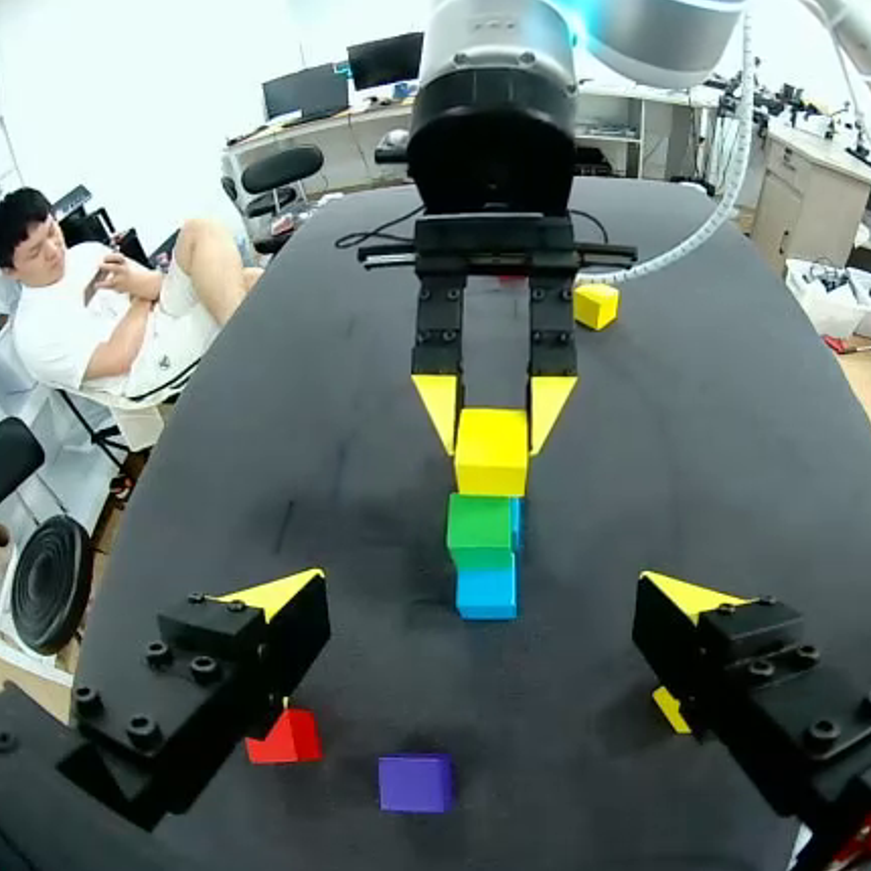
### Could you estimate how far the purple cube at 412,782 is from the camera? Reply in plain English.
The purple cube at 412,782 sits 14.4 centimetres from the camera.

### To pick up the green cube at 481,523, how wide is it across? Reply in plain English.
Side to side, the width of the green cube at 481,523 is about 3.1 centimetres.

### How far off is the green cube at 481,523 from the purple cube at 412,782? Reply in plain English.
In the real scene, the purple cube at 412,782 and the green cube at 481,523 are separated by 13.6 centimetres, point to point.

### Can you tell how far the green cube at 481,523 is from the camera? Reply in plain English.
Along the camera's viewing axis, the green cube at 481,523 is 20.1 centimetres out.

